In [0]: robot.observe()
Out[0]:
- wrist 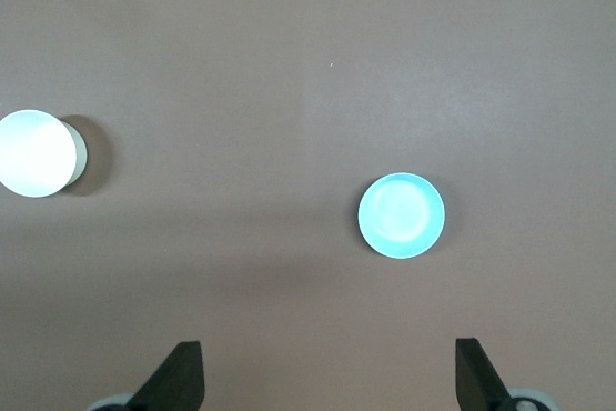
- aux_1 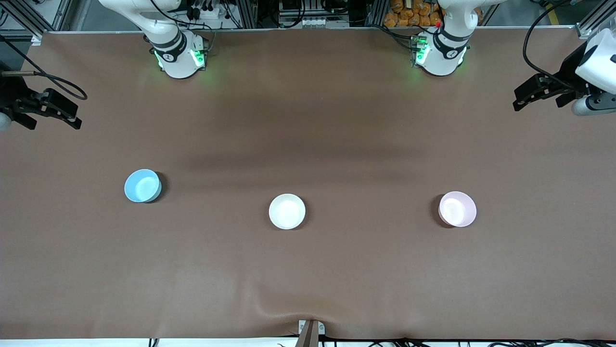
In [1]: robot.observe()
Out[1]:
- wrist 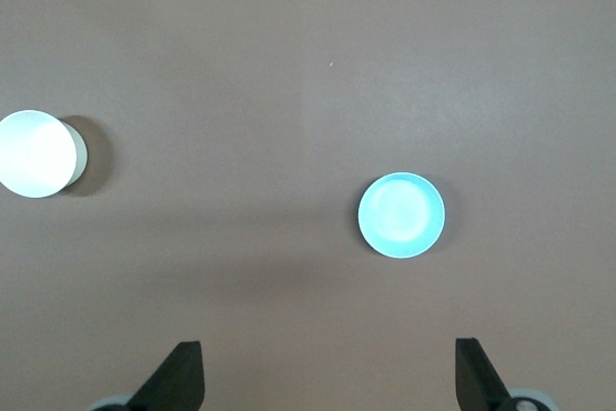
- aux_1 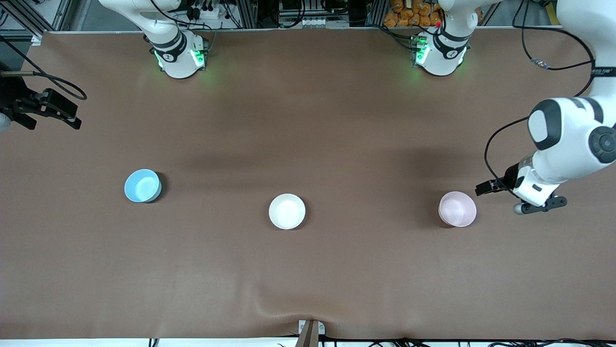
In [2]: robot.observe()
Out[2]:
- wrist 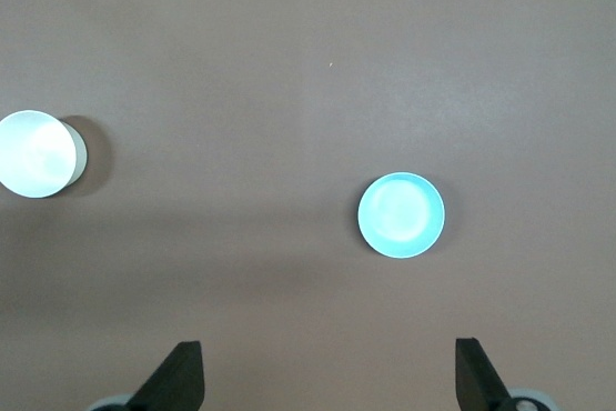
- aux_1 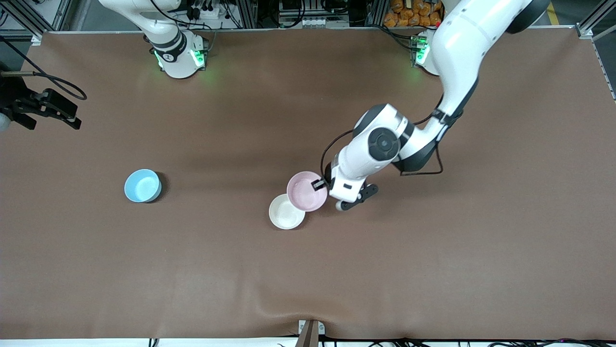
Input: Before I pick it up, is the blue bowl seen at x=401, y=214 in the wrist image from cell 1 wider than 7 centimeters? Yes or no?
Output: yes
